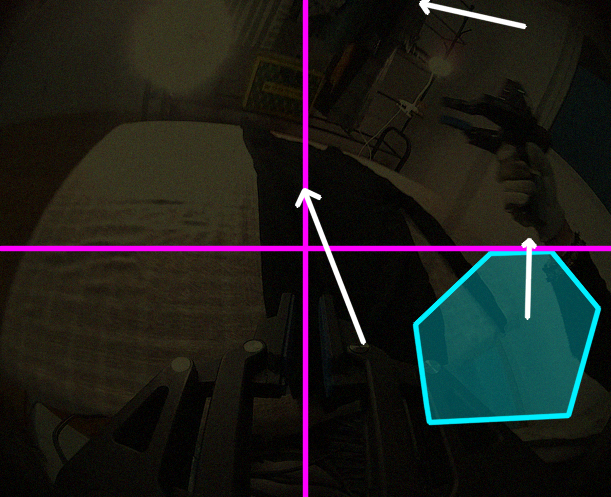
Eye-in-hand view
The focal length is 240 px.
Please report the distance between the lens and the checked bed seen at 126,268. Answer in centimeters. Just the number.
22.7
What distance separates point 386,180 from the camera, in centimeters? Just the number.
60.6
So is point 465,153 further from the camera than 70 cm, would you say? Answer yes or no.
yes
